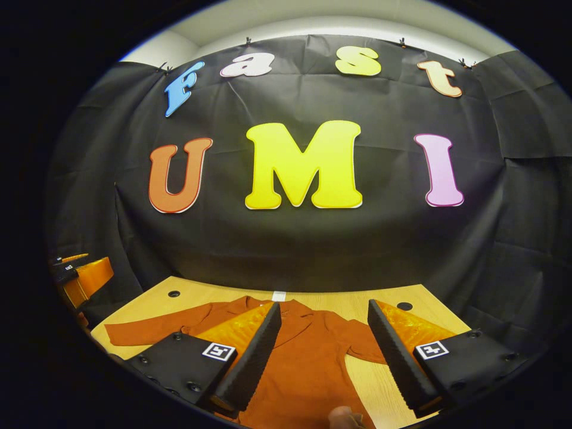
**Question:** In three-dimensional space, how far apart are the creased black cloth wall at 324,249 and the point at 426,223? Roughly is fine.
**Answer:** 0.37 metres.

**Question:** What is the distance between the camera and the collar at 295,313? Roughly is fine.
**Answer:** 0.51 metres.

**Question:** Does the gap between the lens and the creased black cloth wall at 324,249 exceed 0.3 metres? Yes or no?
**Answer:** Yes.

**Question:** For this image, determine the depth of the point at 342,360. Roughly is fine.
**Answer:** 0.29 metres.

**Question:** I want the one farther from the camera, the point at 192,157 or the point at 426,223.
**Answer:** The point at 192,157.

**Question:** What distance separates the point at 342,360 from the collar at 295,313? Roughly is fine.
**Answer:** 0.24 metres.

